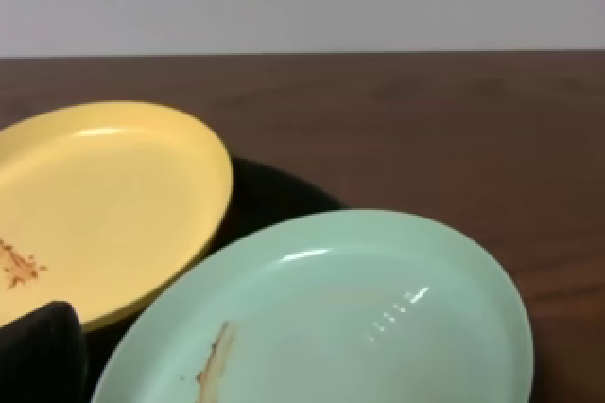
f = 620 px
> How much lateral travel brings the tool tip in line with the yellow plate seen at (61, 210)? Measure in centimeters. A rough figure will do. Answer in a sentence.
In the left-right direction, the yellow plate seen at (61, 210) is displaced from the claw by 20 centimeters left.
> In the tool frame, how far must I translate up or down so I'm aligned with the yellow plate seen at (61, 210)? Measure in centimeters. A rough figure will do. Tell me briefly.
It's 13 centimeters down.
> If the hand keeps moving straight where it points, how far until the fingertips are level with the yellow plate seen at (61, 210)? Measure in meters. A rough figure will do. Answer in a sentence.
The along-axis distance from the fingertips to the yellow plate seen at (61, 210) works out to 0.26 meters.
